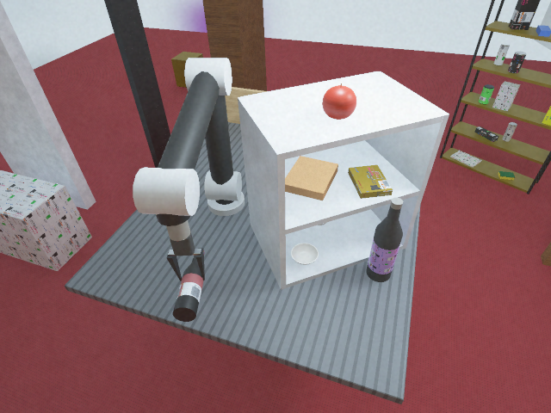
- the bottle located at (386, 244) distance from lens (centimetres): 100.1
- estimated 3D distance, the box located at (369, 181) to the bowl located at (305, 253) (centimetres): 31.8
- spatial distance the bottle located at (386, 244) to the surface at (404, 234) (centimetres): 20.7
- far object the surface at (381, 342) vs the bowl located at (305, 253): bowl located at (305, 253)
